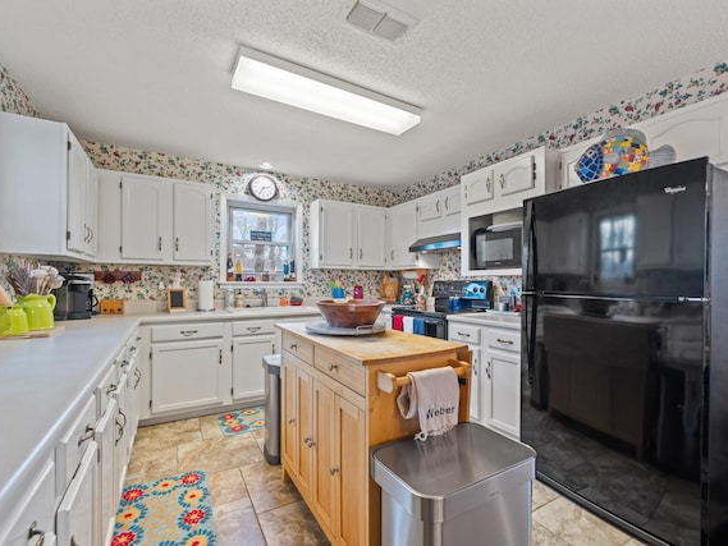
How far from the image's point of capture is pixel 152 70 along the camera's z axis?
215cm

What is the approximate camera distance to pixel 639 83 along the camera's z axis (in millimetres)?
2205

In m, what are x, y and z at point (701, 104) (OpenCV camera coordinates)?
(1.88, -0.94, 1.92)

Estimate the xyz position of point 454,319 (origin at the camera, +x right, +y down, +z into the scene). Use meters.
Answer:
(0.76, 0.39, 2.95)

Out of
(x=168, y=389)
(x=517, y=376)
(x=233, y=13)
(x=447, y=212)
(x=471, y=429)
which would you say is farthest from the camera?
(x=447, y=212)

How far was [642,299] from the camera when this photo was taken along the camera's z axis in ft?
5.26

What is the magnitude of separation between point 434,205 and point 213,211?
2327mm

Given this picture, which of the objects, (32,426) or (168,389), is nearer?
(32,426)

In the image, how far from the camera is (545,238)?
6.78 feet

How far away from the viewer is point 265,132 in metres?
2.97

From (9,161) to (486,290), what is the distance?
3.60 meters

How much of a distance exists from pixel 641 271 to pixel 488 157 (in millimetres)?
2207

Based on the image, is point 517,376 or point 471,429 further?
point 517,376

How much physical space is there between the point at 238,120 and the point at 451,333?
2427mm

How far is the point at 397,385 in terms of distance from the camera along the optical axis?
120cm

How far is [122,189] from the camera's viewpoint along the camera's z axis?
3.20m

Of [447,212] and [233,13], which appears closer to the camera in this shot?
[233,13]

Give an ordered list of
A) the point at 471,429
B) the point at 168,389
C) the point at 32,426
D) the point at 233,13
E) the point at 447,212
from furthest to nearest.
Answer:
the point at 447,212, the point at 168,389, the point at 233,13, the point at 471,429, the point at 32,426

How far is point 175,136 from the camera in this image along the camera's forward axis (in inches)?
122

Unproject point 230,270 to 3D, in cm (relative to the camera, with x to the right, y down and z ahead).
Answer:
(-147, -3, 393)

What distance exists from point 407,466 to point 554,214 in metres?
1.62

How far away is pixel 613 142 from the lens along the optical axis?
193cm

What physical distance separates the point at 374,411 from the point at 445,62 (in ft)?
6.25
